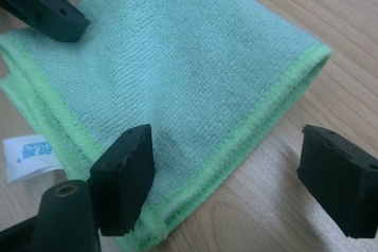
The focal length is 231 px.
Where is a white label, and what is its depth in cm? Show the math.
Pixel: (31, 156)
Edges: (24, 136), (34, 173)
Size in pixels = √((34 − 24)² + (173 − 136)²) = 38 px
Physical size ≈ 1.6 cm
Distance from the camera = focal length × physical size / size in pixels = 231 × 1.6 / 38 = 9.7 cm
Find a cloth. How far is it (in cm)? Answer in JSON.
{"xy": [168, 68], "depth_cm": 9.8}
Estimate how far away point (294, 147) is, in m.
0.113
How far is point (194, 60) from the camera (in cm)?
9.6
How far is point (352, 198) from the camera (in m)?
0.065
